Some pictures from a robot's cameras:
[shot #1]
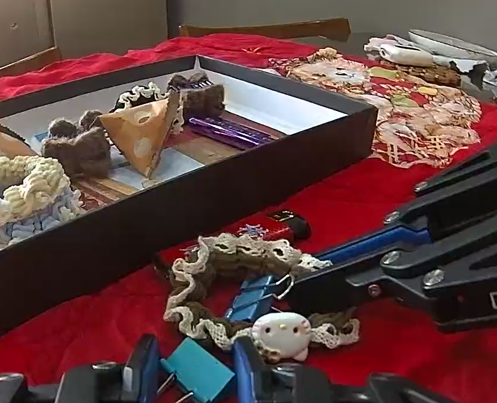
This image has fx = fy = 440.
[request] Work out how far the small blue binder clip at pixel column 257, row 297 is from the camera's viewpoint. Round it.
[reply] 18 cm.
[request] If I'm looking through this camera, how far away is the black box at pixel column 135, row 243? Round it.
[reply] 20 cm.
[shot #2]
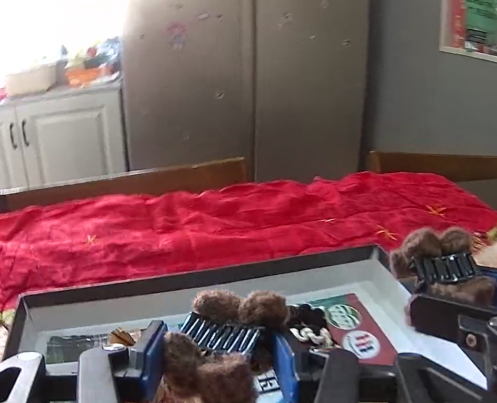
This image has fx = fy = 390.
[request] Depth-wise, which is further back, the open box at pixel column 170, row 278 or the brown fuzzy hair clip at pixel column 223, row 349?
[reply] The open box.
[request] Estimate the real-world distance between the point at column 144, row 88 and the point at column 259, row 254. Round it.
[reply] 98 cm.
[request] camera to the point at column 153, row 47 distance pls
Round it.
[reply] 117 cm.
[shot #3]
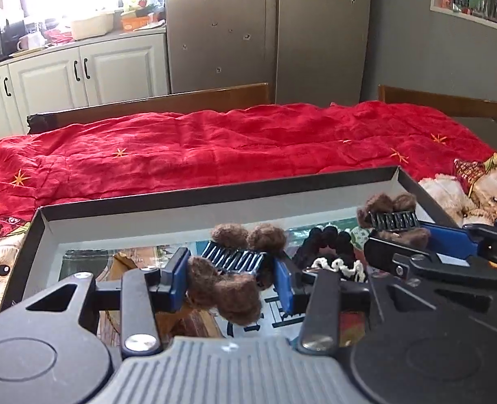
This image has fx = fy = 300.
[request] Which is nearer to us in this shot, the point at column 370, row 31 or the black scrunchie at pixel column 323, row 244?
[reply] The black scrunchie at pixel column 323, row 244.
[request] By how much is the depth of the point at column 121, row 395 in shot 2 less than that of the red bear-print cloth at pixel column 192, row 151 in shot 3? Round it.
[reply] 24 cm.
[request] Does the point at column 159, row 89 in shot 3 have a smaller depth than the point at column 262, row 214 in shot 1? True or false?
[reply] False.
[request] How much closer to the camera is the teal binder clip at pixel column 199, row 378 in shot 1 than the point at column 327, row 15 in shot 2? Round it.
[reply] 116 cm.
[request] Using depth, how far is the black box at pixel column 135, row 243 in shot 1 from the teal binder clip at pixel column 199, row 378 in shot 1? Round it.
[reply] 8 cm.
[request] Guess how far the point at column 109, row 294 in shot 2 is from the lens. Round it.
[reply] 29 cm.
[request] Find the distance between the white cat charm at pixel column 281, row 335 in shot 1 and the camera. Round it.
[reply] 15 cm.
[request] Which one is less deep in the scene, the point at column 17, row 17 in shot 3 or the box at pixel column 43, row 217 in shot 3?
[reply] The box at pixel column 43, row 217 in shot 3.
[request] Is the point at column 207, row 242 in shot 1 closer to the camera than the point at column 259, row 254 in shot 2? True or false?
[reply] True.
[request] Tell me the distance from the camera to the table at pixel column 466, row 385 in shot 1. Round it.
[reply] 15 cm.
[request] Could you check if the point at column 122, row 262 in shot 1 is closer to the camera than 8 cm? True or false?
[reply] False.
